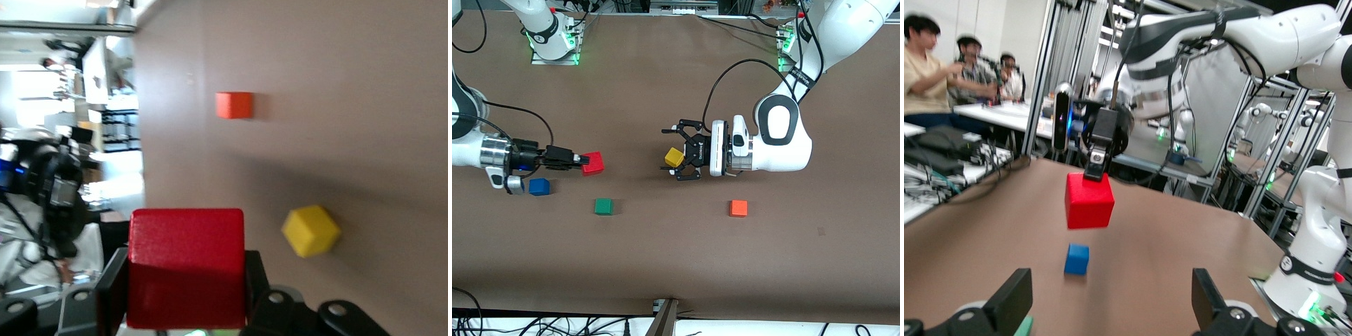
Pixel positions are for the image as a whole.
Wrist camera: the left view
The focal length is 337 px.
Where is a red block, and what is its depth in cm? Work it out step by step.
Position in the image: (185, 267)
Edges: (186, 209), (186, 327)
Span in the image = 327 - 209 = 118 px
Actual span: about 4.8 cm
Distance = focal length * actual span / span in the image = 337 * 4.8 / 118 = 13.7 cm
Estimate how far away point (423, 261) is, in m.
0.358
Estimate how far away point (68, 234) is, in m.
0.426
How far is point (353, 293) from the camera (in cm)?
45.5
